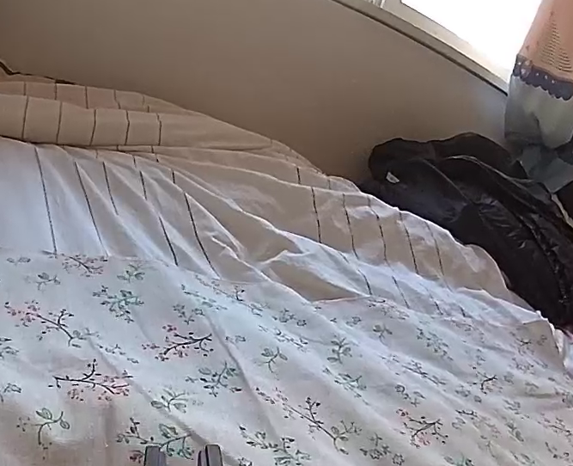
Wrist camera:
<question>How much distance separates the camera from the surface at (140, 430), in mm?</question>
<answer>About 293 mm.</answer>
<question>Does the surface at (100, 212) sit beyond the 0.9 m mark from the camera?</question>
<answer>No.</answer>
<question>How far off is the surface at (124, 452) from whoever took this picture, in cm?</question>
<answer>About 27.7 cm.</answer>
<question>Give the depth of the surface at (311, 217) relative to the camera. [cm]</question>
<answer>About 81.4 cm.</answer>
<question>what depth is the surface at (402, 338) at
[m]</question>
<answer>About 0.600 m.</answer>
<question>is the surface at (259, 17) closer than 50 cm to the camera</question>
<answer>No.</answer>
